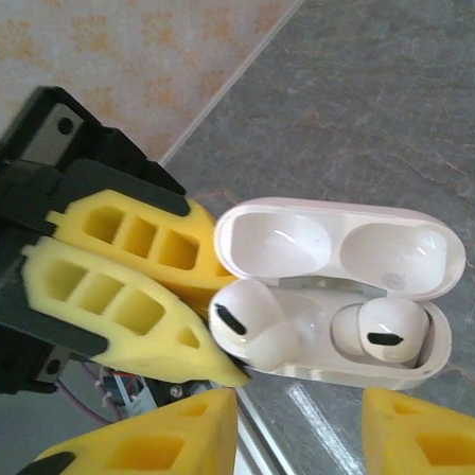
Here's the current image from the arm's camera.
In a top-bottom mirrored copy of this photo, which side shows the earbud at (386, 328), right or left?
right
Turning the image 90 degrees clockwise, in which half would the white charging case at (328, 257) land, bottom or top?
bottom
